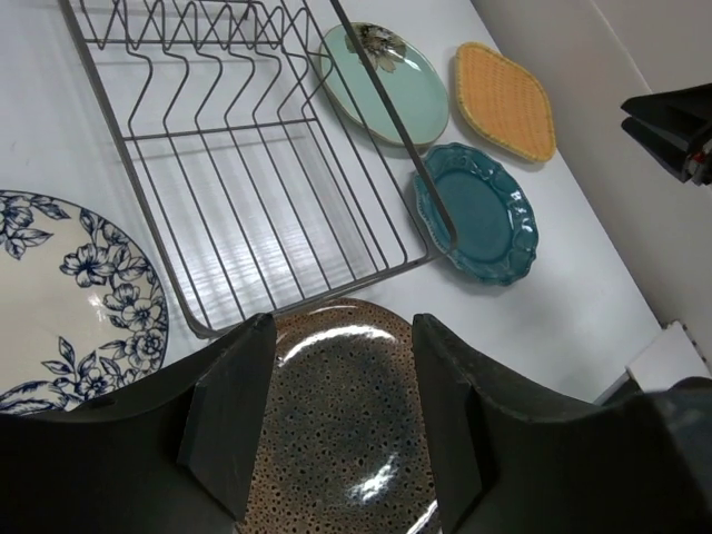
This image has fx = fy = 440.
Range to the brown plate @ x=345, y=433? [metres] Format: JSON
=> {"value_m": 0.394}
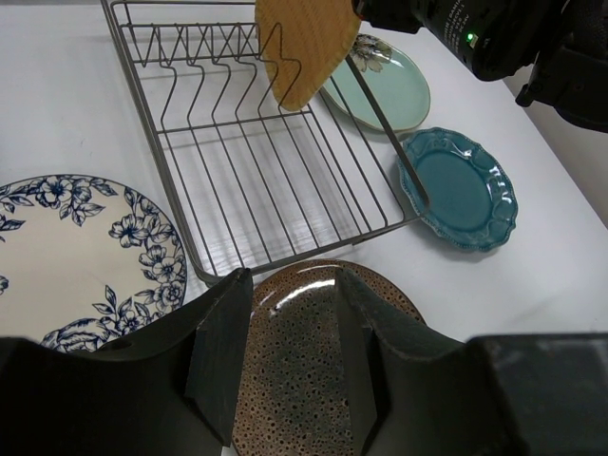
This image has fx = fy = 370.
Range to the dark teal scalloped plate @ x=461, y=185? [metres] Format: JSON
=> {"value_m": 0.563}
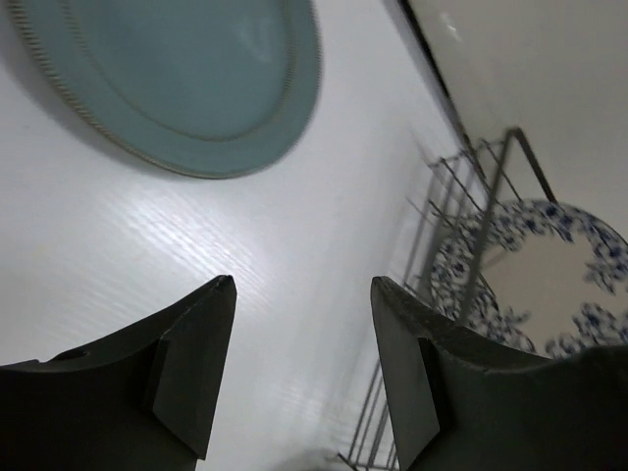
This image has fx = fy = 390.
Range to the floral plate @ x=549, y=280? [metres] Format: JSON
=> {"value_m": 0.435}
